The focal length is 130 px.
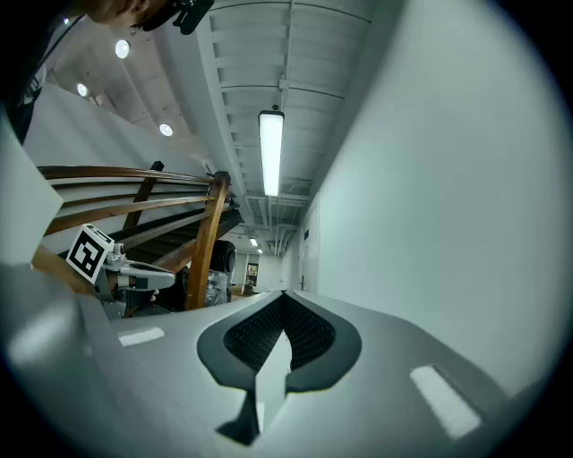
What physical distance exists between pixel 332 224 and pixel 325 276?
18.56 inches

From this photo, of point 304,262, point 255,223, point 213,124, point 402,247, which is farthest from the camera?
point 255,223

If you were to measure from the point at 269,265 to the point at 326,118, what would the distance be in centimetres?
402.5

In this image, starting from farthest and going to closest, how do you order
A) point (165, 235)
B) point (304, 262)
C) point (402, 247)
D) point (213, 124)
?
point (304, 262), point (165, 235), point (213, 124), point (402, 247)

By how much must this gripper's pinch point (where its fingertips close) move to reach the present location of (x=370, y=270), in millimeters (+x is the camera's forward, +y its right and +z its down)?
(473, 426, 165)

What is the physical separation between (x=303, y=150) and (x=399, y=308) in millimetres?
1648

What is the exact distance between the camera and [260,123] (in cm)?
90.9

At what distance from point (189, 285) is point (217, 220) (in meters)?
0.77

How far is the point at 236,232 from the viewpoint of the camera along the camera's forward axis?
3.40m

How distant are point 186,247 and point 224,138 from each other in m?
1.15

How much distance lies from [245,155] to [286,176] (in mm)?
655

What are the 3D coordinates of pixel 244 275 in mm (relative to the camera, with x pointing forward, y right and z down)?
(4123, -1249, 1580)

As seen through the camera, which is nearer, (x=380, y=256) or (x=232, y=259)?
(x=380, y=256)

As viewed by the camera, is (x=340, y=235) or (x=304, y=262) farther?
(x=304, y=262)

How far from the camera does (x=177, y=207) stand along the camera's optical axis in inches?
91.14

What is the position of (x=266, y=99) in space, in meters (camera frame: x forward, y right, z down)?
(0.953, -0.157, -1.129)

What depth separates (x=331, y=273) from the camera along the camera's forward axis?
101.8 cm

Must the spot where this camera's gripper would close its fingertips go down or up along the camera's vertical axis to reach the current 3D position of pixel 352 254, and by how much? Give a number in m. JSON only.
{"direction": "down", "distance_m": 0.120}

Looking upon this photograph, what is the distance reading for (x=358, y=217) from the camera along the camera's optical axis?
2.386ft

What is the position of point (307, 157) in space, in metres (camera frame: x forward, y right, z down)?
(1.579, 0.293, -0.847)

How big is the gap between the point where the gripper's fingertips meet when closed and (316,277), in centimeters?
134.6

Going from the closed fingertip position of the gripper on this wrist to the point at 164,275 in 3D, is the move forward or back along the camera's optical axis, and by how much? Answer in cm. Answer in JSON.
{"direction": "forward", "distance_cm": 7.9}

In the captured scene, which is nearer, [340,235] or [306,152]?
[340,235]

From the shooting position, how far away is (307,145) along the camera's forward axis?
140.2 cm

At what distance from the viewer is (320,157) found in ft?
5.07

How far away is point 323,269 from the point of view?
1.20 m

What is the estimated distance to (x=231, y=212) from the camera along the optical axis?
2.84m
